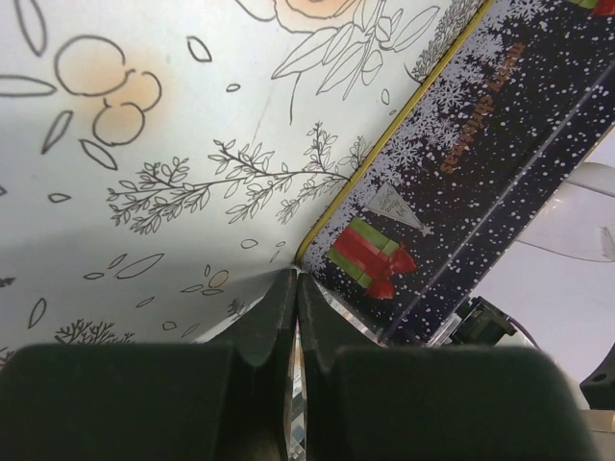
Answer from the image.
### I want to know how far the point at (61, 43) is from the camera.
Maybe 1.9 in.

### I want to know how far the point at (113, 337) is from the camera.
Maybe 3.7 in.

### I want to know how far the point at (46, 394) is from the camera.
Maybe 1.2 in.

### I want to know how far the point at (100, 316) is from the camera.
Maybe 3.3 in.

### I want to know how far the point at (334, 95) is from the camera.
Maybe 3.8 in.

